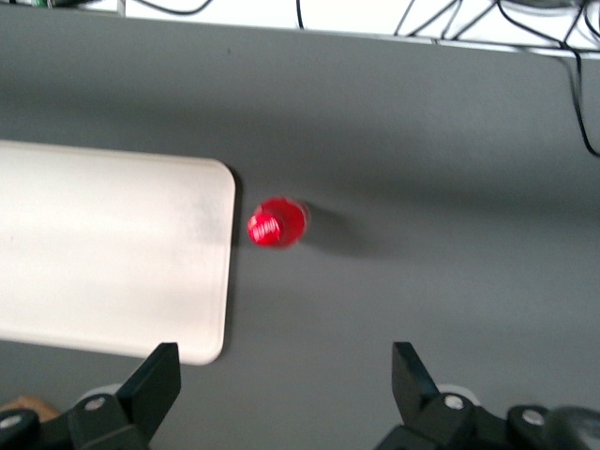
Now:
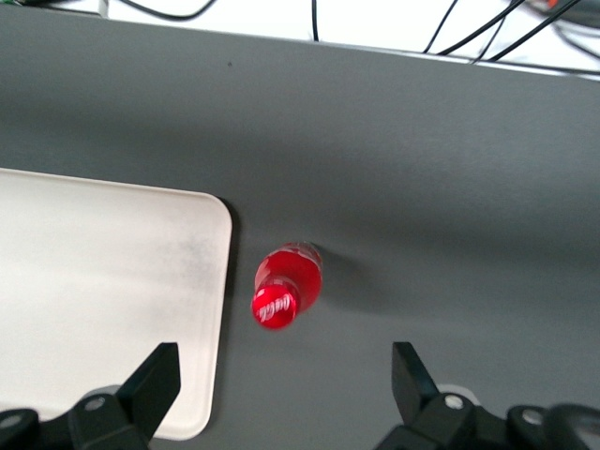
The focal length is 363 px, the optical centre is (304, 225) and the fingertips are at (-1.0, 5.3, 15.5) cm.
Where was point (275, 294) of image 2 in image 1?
[264, 220]
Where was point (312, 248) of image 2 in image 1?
[302, 203]
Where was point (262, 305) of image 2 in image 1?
[255, 226]
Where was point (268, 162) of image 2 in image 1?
[263, 133]
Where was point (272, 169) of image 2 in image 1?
[267, 138]
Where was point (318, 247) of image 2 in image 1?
[308, 203]
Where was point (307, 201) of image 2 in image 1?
[297, 165]
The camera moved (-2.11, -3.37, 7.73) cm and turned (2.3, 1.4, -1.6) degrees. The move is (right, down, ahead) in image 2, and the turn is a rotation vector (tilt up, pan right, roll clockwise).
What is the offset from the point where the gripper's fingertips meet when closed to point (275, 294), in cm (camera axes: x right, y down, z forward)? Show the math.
Same point in image 1: (264, 220)
Lens distortion: small
Corrected for the turn = (264, 220) rotated by (-2.3, -1.4, 1.6) degrees = (255, 233)
Shift in y = 233 - 294 = -61 px
Pixels from centre = 233 - 225 = 8 px
Depth = (focal length * move down - pixels from centre * move ahead) / shift = (363 * (-3.37) - 8 * 7.73) / (-61) = (-1223.31 - 61.84) / (-61) = -1285.15 / (-61) = 21.1 cm
Right of the camera = (x - centre x) * depth / focal length = (275 - 304) * 21.1 / 363 = -1.7 cm
Down from the camera = (y - centre y) * depth / focal length = (294 - 225) * 21.1 / 363 = 4.0 cm
Offset = (right, down, depth) - fingertips = (-1.7, 4.0, 21.1) - (-1.0, 5.3, 15.5) = (-0.7, -1.3, 5.6) cm
Between the fingers? no
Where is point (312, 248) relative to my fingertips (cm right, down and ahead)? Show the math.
Same point in image 1: (302, 203)
Lens distortion: small
Corrected for the turn = (302, 203) rotated by (-2.3, -1.4, 1.6) degrees = (294, 217)
Shift in y = 217 - 248 = -31 px
Pixels from centre = 217 - 225 = -8 px
Depth = (focal length * move down - pixels from centre * move ahead) / shift = (363 * (-3.37) - (-8) * 7.73) / (-31) = (-1223.31 - (-61.84)) / (-31) = -1161.47 / (-31) = 37.5 cm
Right of the camera = (x - centre x) * depth / focal length = (312 - 304) * 37.5 / 363 = 0.8 cm
Down from the camera = (y - centre y) * depth / focal length = (248 - 225) * 37.5 / 363 = 2.4 cm
Offset = (right, down, depth) - fingertips = (0.8, 2.4, 37.5) - (-1.0, 5.3, 15.5) = (1.8, -2.9, 22.0) cm
Between the fingers? no
